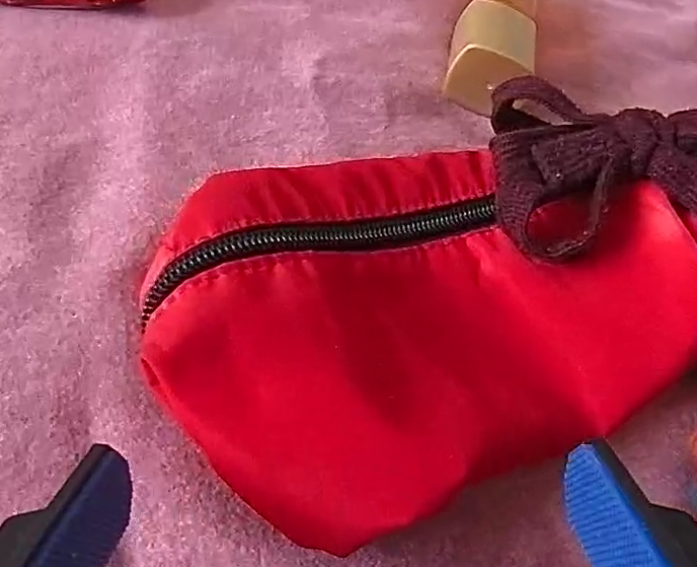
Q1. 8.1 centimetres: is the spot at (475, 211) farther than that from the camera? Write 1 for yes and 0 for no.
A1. 1

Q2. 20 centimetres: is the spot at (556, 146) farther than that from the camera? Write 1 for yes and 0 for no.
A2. 0

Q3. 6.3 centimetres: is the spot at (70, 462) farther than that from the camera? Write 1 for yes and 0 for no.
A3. 1

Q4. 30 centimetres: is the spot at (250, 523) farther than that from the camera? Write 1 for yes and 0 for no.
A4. 0

